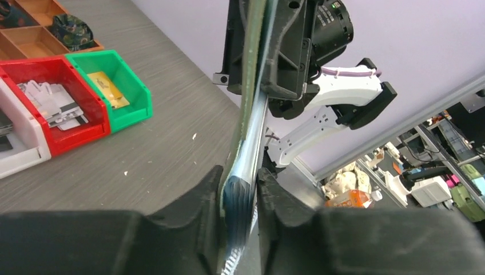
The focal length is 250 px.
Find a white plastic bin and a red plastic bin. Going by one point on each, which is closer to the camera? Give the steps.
White plastic bin: at (29, 153), depth ~ 40.5 cm
Red plastic bin: at (51, 70), depth ~ 50.3 cm
Compare the depths: 40.5 < 50.3
Closer: white plastic bin
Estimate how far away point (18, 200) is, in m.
0.40
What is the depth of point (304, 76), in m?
0.19
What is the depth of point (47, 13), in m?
0.60
